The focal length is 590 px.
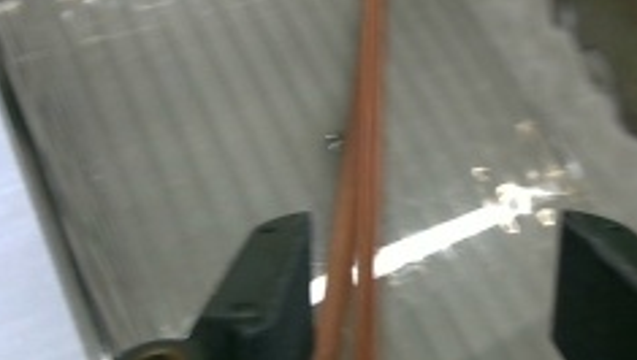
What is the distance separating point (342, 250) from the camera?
182 mm

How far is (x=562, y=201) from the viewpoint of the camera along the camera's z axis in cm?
19.6

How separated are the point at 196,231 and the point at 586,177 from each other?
134 mm

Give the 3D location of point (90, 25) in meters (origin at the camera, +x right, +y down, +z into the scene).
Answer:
(-0.077, -0.053, 0.215)

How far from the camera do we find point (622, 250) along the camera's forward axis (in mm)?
82

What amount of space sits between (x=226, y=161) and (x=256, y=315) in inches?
4.97

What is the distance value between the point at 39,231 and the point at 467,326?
13.1 centimetres

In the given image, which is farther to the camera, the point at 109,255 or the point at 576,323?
the point at 109,255

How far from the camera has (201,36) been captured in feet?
0.711

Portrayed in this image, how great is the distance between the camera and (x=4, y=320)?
17.1 cm

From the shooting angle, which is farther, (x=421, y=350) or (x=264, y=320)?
(x=421, y=350)

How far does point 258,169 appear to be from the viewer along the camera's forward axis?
195 mm

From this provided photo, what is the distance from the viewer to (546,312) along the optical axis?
7.01 inches

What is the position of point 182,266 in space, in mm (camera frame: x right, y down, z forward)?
(-40, 26, 179)

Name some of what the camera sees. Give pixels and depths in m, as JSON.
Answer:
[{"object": "chopsticks", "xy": [356, 163], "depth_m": 0.197}]

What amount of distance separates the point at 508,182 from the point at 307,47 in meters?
0.087

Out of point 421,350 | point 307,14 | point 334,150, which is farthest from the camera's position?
point 307,14

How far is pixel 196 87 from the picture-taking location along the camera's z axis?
207mm
